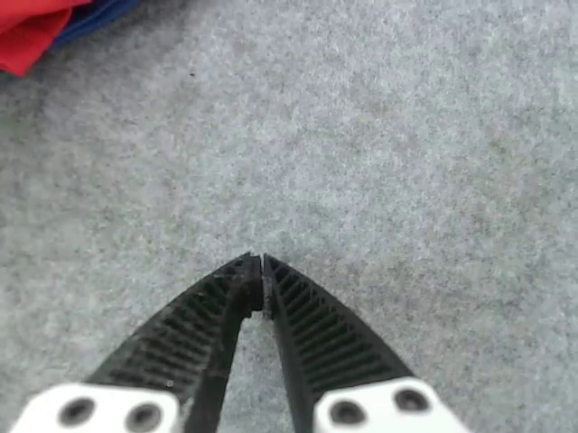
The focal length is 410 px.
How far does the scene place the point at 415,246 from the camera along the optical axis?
0.466 feet

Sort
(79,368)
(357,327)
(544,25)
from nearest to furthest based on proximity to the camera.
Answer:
(357,327) → (79,368) → (544,25)

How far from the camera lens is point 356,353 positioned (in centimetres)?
8.8

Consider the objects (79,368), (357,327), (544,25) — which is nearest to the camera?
(357,327)

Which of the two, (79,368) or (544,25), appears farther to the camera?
(544,25)

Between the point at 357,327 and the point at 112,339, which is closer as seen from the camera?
the point at 357,327

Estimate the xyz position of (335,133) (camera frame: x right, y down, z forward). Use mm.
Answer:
(18, -27, 142)

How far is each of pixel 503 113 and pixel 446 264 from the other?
0.193 feet

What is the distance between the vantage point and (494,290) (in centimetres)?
14.4

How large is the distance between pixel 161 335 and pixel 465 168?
115 mm

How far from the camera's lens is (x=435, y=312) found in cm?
14.1

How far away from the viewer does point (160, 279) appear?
13.4 cm

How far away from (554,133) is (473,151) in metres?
0.032

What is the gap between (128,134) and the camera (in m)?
0.137

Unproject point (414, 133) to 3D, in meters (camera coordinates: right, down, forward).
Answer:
(0.046, -0.028, 0.145)

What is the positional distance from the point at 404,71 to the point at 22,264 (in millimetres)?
143

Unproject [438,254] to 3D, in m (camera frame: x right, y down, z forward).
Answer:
(0.053, 0.015, 0.143)

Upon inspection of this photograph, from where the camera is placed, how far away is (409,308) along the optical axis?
14.0 centimetres

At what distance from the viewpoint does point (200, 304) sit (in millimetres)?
102

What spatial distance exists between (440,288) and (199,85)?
0.108 m

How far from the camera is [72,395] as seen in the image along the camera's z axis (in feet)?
0.239

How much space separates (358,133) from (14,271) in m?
0.121

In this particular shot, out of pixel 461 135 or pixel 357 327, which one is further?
pixel 461 135
